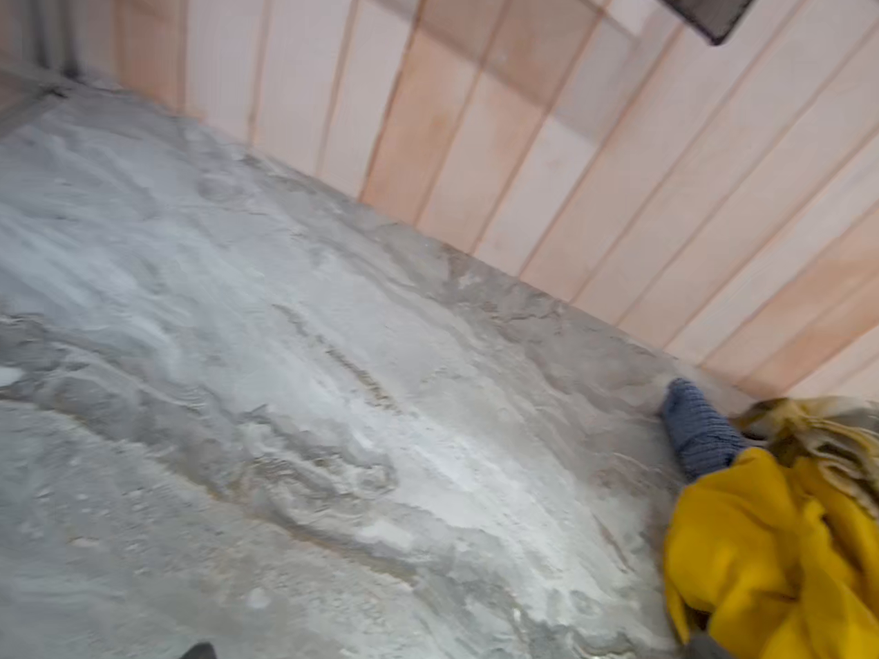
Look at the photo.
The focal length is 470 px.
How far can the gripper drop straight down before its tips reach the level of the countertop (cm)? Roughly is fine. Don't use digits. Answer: Seventeen centimetres
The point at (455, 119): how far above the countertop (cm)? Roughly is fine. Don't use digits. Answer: Ten centimetres
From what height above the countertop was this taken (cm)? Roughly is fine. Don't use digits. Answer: Twenty-seven centimetres
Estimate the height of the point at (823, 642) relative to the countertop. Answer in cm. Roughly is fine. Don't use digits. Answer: Eleven centimetres
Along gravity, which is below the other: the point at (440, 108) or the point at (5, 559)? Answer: The point at (5, 559)
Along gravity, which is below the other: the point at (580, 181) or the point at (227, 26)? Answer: The point at (227, 26)
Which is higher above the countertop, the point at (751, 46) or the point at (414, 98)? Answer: The point at (751, 46)
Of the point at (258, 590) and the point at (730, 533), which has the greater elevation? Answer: The point at (730, 533)
